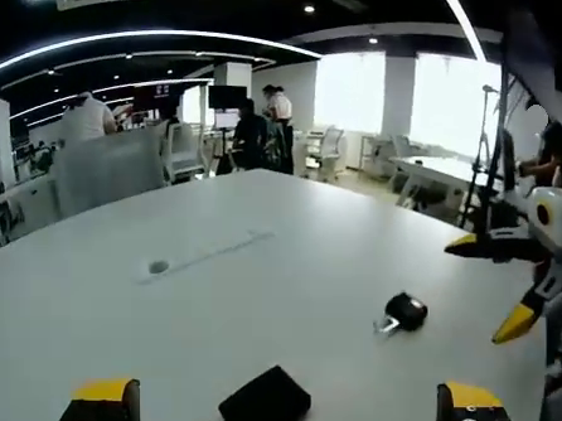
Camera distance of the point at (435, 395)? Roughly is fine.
0.20 metres
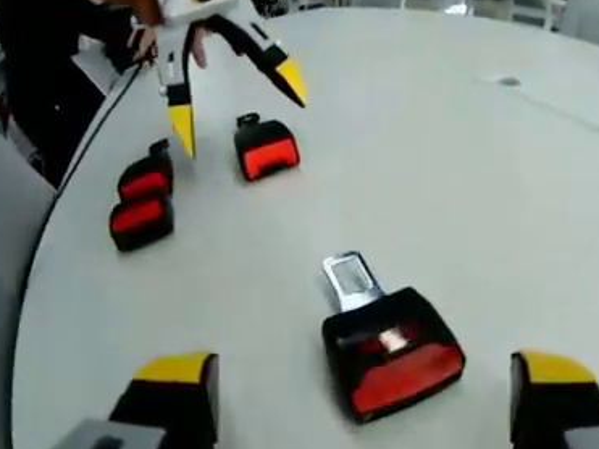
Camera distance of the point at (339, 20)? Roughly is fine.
1.00 metres
